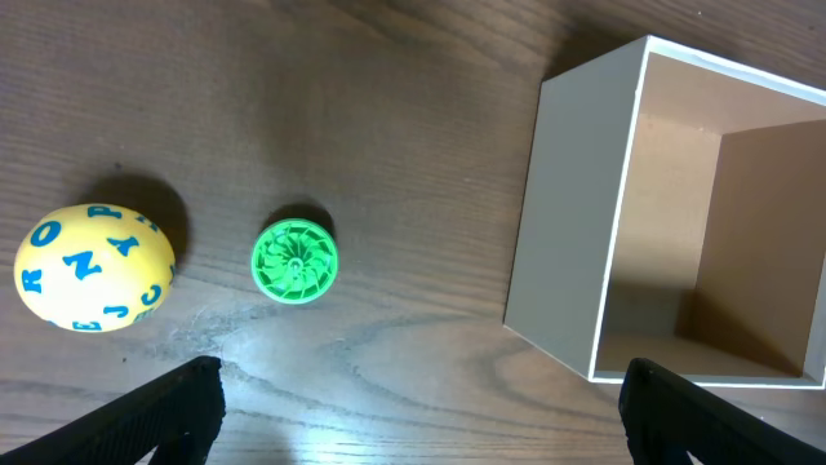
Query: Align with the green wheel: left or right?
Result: Left.
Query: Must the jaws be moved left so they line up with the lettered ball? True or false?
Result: True.
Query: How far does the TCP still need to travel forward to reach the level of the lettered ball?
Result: Around 0.092 m.
